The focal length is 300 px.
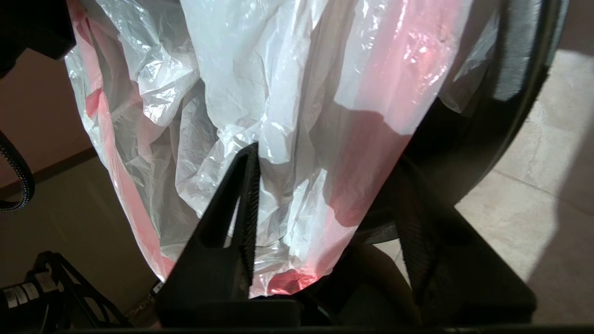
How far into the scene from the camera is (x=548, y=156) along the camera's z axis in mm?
322

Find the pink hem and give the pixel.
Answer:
(352, 194)

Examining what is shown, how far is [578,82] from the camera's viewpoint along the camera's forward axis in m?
0.276

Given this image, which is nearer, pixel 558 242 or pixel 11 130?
pixel 558 242

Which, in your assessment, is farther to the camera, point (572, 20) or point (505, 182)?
point (505, 182)

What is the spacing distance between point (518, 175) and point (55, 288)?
731 mm

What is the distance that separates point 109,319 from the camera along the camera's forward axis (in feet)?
1.597

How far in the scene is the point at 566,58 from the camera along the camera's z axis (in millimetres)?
273

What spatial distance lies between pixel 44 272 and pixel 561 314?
2.729ft

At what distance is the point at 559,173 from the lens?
0.323m

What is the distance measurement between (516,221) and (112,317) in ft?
2.066

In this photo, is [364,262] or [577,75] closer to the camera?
[577,75]

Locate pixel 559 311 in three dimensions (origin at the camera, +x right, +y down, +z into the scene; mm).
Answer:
(358, 199, 407)

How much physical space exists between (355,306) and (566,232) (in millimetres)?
355

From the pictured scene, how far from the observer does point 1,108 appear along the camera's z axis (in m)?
0.497

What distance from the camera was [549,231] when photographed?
362mm

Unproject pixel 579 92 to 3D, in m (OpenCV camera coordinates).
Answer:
(0.264, -0.071, 0.279)

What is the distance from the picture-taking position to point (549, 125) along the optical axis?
307 mm
